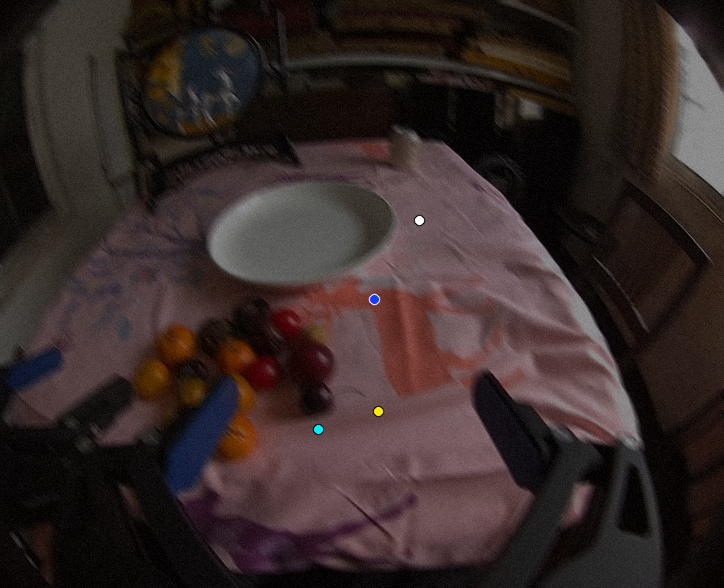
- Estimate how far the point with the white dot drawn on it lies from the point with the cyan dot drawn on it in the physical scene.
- 33.3cm
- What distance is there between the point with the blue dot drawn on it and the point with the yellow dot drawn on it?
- 13.3cm
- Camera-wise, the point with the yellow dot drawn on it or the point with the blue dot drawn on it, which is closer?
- the point with the yellow dot drawn on it
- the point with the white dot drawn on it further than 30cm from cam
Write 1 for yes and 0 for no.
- 1
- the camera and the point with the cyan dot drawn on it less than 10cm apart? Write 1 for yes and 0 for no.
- 0
